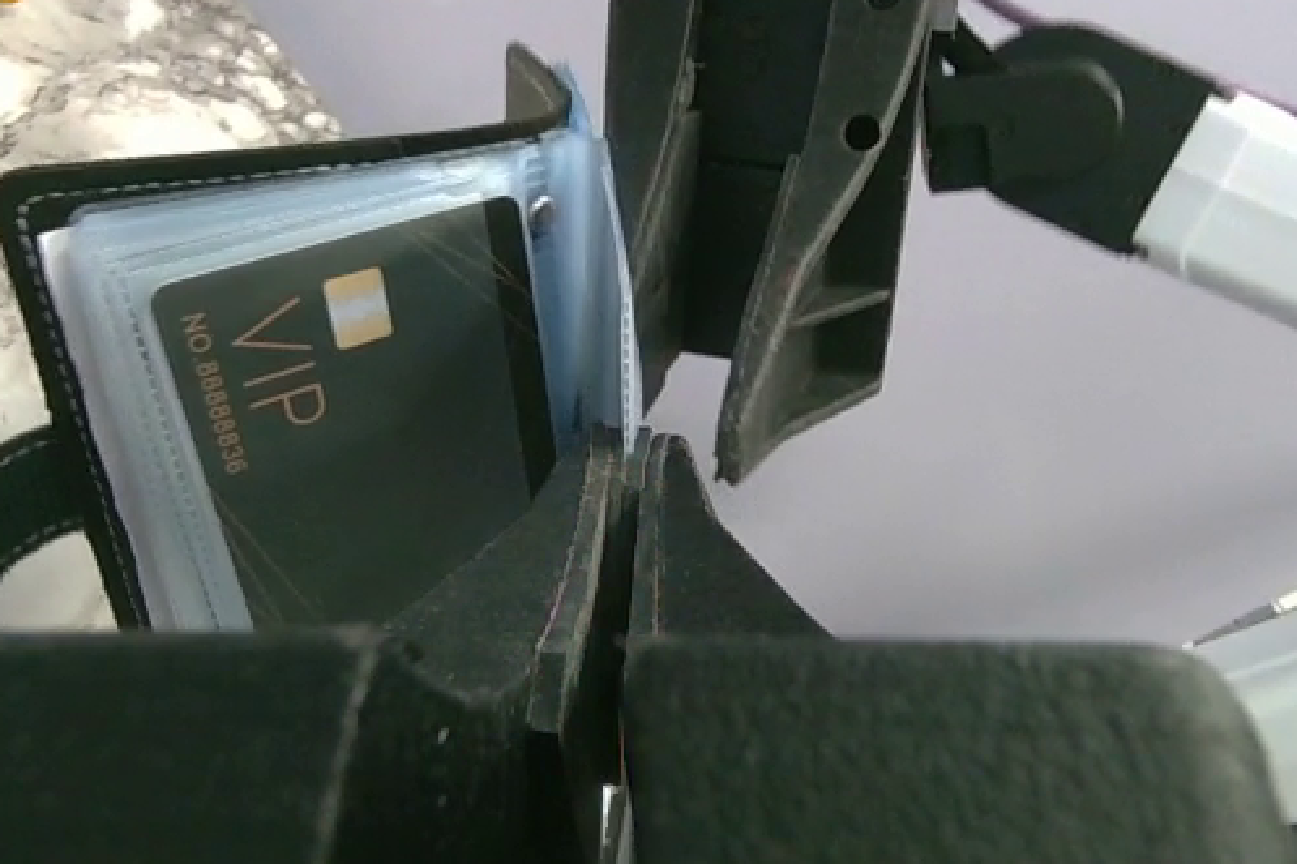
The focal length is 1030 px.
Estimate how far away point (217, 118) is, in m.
0.481
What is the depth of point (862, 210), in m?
0.243
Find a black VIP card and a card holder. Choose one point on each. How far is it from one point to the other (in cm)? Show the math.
Black VIP card: pixel (361, 374), depth ~ 16.4 cm
Card holder: pixel (541, 160), depth ~ 17.3 cm
Offset across the image ~ 4.5 cm
Depth offset = 17.3 - 16.4 = 0.9 cm
Straight-line distance = sqrt(offset across the image**2 + depth offset**2) = sqrt(4.5**2 + 0.9**2) = 4.6 cm
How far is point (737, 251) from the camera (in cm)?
25.8
